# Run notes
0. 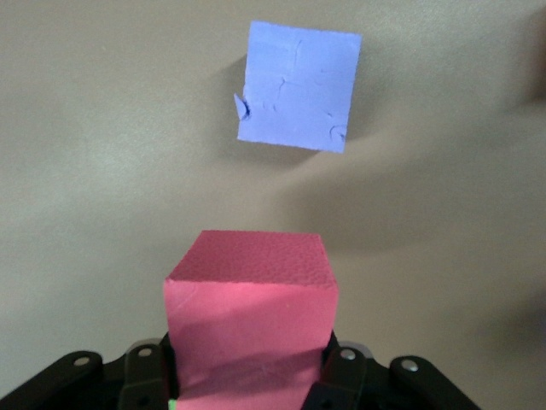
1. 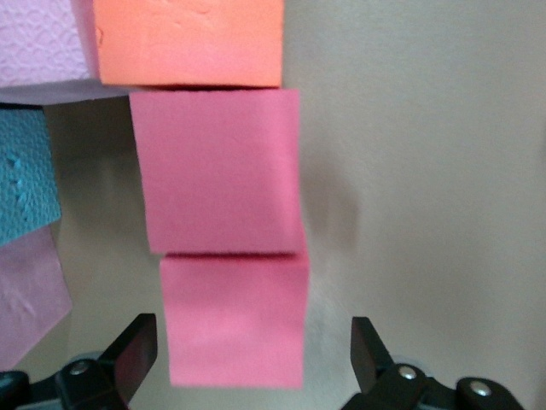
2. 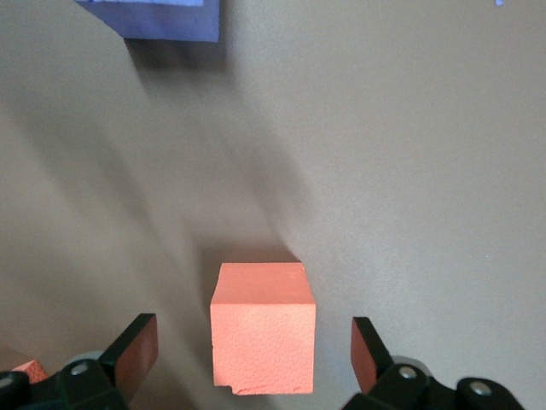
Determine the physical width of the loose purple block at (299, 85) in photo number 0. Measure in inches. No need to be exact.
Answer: 2
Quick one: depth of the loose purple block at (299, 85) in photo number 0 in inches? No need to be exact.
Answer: 7
